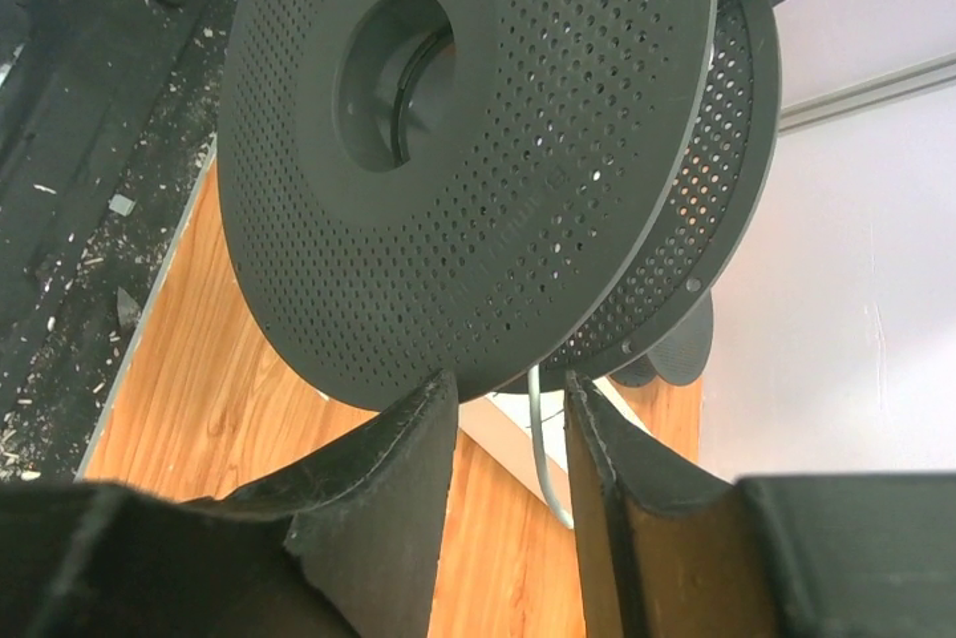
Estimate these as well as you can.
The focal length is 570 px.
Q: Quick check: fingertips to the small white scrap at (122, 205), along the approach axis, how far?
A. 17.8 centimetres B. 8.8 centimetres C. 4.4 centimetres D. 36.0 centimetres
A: A
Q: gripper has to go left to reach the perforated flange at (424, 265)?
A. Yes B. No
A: A
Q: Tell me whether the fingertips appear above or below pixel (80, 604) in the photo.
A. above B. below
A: A
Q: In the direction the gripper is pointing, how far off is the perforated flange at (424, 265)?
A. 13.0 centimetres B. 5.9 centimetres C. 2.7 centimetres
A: C
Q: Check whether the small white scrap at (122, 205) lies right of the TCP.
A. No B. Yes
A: A
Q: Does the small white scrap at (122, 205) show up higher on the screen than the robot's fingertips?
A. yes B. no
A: A
